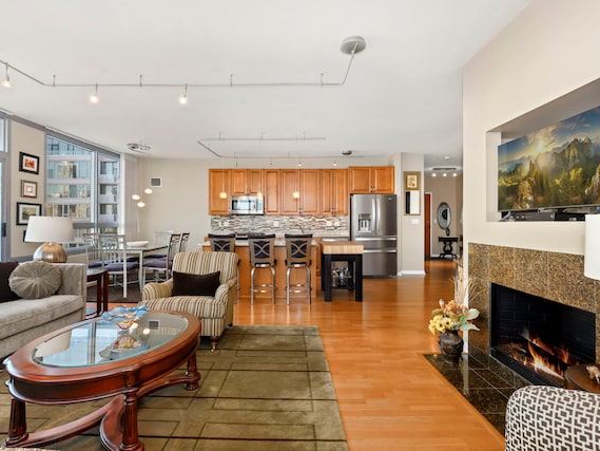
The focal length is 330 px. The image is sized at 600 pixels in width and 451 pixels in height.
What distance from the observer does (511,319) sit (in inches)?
106

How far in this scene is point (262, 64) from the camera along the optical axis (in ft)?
10.3

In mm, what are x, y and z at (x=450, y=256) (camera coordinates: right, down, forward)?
(4551, 927, 10159)

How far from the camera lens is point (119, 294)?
532 cm

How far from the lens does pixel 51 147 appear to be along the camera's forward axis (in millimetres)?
5370

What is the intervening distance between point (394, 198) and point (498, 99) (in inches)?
177

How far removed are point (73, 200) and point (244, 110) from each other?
12.8 feet

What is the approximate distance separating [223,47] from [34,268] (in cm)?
273

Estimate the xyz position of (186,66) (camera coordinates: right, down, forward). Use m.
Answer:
(-1.11, -1.54, 3.14)

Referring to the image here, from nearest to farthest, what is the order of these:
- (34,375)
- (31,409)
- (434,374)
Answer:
(34,375) → (31,409) → (434,374)

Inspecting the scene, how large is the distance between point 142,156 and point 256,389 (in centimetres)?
675

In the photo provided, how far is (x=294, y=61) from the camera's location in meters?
3.09

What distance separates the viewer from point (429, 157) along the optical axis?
7.72m

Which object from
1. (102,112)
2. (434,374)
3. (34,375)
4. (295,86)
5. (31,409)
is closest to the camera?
(34,375)

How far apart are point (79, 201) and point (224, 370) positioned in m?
5.29

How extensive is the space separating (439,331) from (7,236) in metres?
5.51

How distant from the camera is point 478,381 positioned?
248 centimetres

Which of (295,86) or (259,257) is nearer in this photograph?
(295,86)

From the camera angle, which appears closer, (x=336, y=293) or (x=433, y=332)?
(x=433, y=332)

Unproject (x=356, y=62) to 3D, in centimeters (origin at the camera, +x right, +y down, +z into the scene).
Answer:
(53, -153, 312)

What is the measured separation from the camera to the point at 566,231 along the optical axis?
2000 mm

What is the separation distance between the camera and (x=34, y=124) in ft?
16.0

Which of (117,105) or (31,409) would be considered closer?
(31,409)
